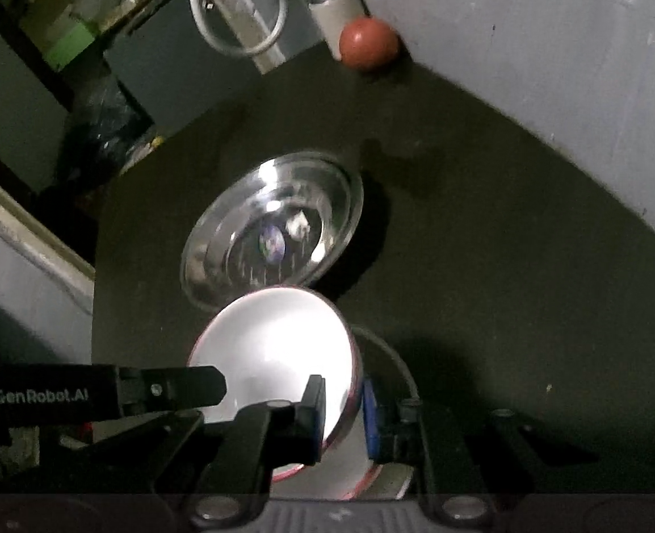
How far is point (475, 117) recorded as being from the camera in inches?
14.26

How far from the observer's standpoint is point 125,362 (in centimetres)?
37.4

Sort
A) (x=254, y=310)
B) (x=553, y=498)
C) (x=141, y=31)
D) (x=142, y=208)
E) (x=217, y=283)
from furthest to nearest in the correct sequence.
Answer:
(x=141, y=31)
(x=142, y=208)
(x=217, y=283)
(x=254, y=310)
(x=553, y=498)

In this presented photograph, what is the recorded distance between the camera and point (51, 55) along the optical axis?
1.453 metres

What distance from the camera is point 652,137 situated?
0.623 feet

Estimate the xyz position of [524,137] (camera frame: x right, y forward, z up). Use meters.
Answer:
(0.168, 0.323, 0.113)

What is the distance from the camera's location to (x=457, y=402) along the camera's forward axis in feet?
0.750

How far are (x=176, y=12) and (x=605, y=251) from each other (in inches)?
46.49

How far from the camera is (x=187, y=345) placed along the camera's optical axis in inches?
13.76

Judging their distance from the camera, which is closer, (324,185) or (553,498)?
(553,498)

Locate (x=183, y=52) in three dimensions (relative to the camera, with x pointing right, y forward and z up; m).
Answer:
(-0.418, 1.056, 0.619)

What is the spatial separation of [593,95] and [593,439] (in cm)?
21.5

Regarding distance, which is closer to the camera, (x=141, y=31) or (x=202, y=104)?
(x=141, y=31)

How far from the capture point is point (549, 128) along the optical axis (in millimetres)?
299

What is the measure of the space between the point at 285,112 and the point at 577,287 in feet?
1.334

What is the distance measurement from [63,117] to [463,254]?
2098 millimetres

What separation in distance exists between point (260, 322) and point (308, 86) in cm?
43.5

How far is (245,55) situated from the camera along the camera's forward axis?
0.713 meters

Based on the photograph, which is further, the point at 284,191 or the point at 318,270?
the point at 284,191

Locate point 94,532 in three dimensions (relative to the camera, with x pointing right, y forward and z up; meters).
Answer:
(-0.033, 0.043, -0.036)

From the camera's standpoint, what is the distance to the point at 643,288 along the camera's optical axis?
0.210 metres

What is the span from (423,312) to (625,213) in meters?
0.166

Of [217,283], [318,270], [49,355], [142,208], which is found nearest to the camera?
[318,270]
